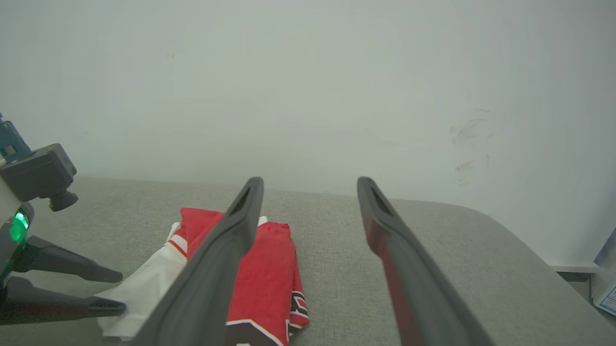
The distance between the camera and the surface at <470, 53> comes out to 20.2 inches.
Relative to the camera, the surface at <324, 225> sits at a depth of 14.4 inches.
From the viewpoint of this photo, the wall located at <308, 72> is 21.7 inches away.
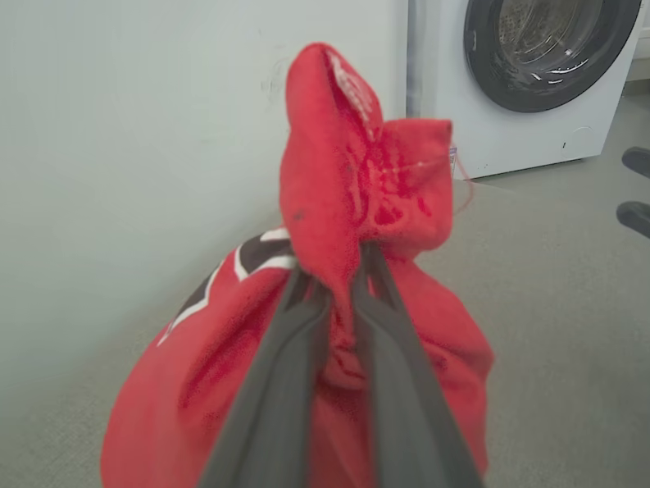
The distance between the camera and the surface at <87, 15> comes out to 17.1 inches.
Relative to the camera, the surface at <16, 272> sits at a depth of 18.4 inches.
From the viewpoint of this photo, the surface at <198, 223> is 25.2 inches away.
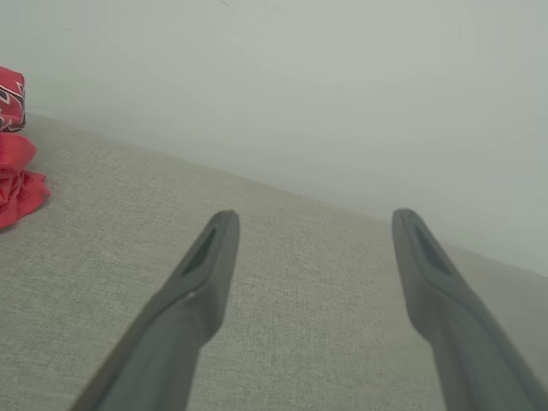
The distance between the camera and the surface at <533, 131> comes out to 23.9 inches.
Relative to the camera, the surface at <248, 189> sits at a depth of 18.3 inches.
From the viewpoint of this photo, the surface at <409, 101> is 23.5 inches away.
